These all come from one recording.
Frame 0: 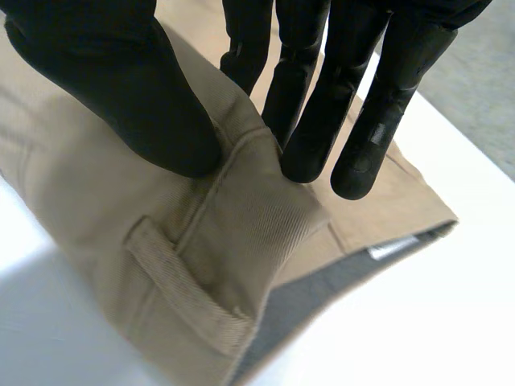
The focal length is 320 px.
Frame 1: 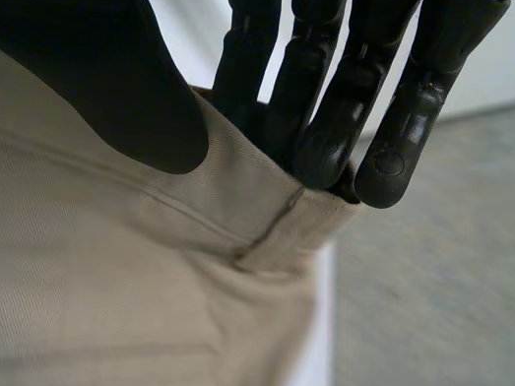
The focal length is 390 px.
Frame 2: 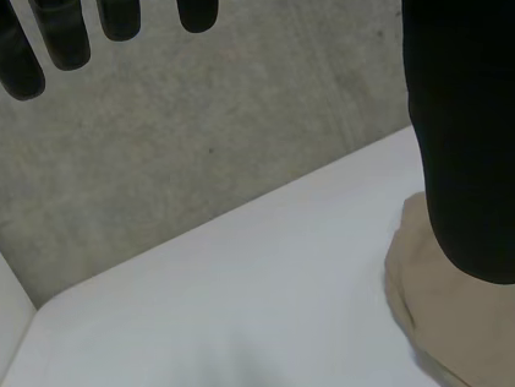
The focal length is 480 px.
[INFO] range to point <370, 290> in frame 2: 41 centimeters
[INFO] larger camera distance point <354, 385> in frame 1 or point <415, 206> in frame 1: Point <415, 206> in frame 1
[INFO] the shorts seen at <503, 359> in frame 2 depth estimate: 30 centimeters
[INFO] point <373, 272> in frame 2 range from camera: 44 centimeters
